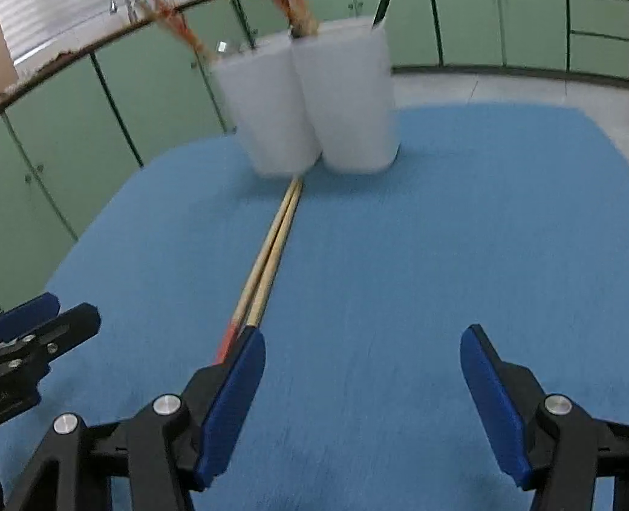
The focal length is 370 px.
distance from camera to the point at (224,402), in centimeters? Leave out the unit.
8.4
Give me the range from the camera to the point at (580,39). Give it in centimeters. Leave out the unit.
125.1
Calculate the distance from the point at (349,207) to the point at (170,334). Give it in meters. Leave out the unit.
0.164
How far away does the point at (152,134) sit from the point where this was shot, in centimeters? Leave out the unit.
142.6
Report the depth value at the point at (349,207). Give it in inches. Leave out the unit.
11.3
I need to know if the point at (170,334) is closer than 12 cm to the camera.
no
